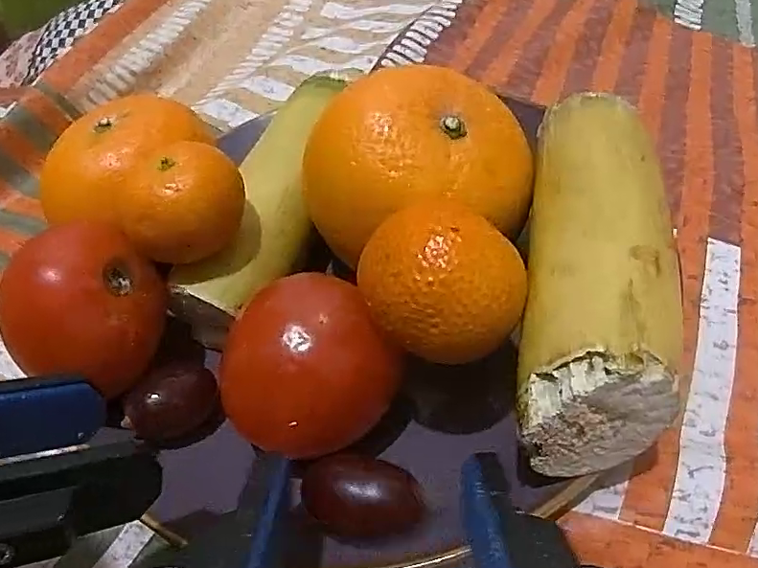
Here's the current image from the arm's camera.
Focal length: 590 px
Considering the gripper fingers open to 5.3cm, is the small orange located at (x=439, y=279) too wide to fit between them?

Nope

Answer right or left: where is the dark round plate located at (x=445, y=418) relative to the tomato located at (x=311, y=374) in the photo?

Right

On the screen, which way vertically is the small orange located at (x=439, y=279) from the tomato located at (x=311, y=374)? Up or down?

Up

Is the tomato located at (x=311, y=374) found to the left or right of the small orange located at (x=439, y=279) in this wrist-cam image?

Left

